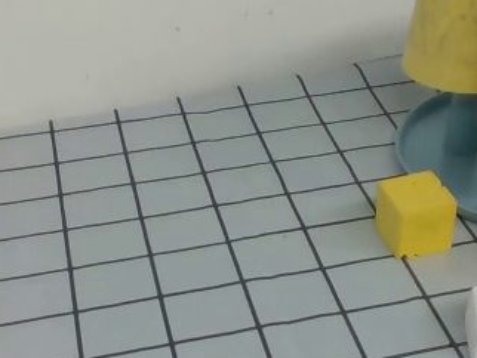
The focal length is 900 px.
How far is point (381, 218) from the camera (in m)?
0.533
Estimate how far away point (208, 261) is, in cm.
53.0
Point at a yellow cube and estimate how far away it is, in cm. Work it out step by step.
Location: (415, 203)
Edges: (417, 173), (417, 256)
Span in the image = 256 − 173 = 83 px
Real span ≈ 4.8 cm
Distance from the camera = focal length × real span / span in the image = 900 × 4.8 / 83 = 52.0 cm
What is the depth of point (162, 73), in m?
0.668
